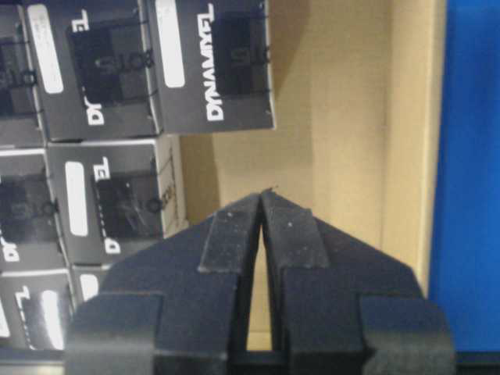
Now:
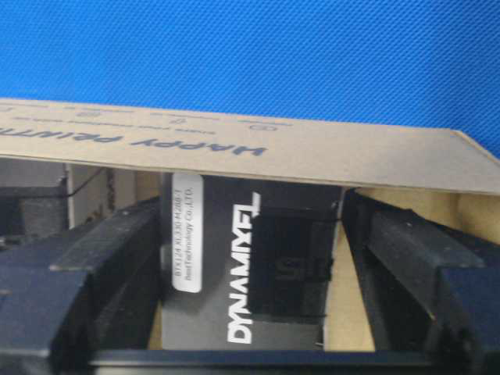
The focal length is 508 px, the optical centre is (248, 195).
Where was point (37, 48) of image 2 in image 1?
out of view
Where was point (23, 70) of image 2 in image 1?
out of view
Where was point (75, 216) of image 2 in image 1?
[146, 39]
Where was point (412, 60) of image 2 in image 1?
out of view
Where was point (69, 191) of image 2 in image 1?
[142, 20]
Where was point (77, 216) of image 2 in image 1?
[147, 39]
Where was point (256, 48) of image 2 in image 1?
out of view
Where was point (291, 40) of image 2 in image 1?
out of view
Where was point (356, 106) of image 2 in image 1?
out of view
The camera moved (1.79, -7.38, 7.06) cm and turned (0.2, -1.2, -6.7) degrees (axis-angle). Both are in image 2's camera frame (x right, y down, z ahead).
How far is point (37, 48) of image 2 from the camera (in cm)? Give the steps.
Match in image 1: out of view, so can't triangulate
Depth by eye ≈ 18.2 cm
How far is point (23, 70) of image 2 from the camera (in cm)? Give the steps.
Match in image 1: out of view, so can't triangulate
Depth by eye ≈ 18.5 cm
